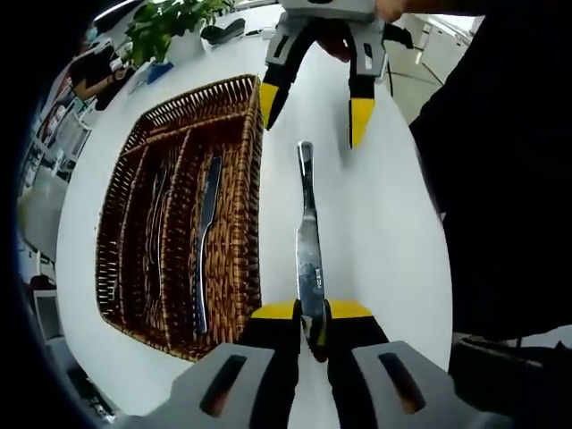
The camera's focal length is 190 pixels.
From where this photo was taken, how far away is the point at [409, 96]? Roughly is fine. 48 inches
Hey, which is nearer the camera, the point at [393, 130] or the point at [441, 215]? The point at [441, 215]
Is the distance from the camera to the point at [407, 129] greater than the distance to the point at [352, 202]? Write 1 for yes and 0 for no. 1
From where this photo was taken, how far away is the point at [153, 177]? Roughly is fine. 8 inches
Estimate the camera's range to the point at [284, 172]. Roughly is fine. 8 inches
